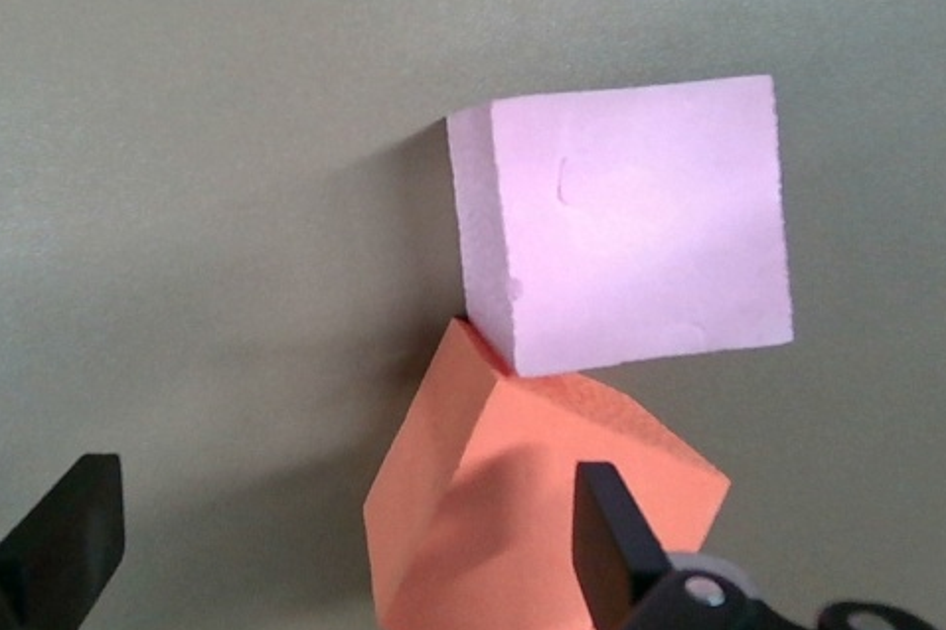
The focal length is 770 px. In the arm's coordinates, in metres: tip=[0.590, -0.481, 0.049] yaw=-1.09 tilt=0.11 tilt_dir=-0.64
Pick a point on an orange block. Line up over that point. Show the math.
Orange block: pixel (467, 508)
Going straight down, the gripper lands at: (342, 421)
Gap right in the picture ~ 0.025 m
Gap up in the picture ~ -0.002 m
Picture right, in the arm's axes = (cos(yaw), sin(yaw)) = (cos(-1.09), sin(-1.09)) = (0.462, -0.887)
Picture up, in the arm's axes = (-sin(yaw), cos(yaw)) = (0.887, 0.462)
Move = gap right * picture right + gap up * picture up = 0.025 * (0.462, -0.887) + (-0.002) * (0.887, 0.462) = (0.010, -0.023) m
Goal = tip + move = (0.590, -0.481) + (0.010, -0.023) = (0.600, -0.504) m
Distance to move = sqrt(0.010**2 + (-0.023)**2) = 0.025 m
Already lined up (within 0.02 m)? 0.025 >= 0.02, so no
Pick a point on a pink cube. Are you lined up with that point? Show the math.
Pink cube: pixel (621, 212)
Going straight down, the gripper lands at: (342, 421)
Gap right in the picture ~ 0.058 m
Gap up in the picture ~ 0.061 m
Picture right, in the arm's axes = (cos(yaw), sin(yaw)) = (cos(-1.09), sin(-1.09)) = (0.462, -0.887)
Picture up, in the arm's axes = (-sin(yaw), cos(yaw)) = (0.887, 0.462)
Move = gap right * picture right + gap up * picture up = 0.058 * (0.462, -0.887) + 0.061 * (0.887, 0.462) = (0.081, -0.023) m
Goal = tip + move = (0.590, -0.481) + (0.081, -0.023) = (0.671, -0.504) m
Distance to move = sqrt(0.081**2 + (-0.023)**2) = 0.084 m
Lined up (within 0.02 m)? 0.084 >= 0.02, so no
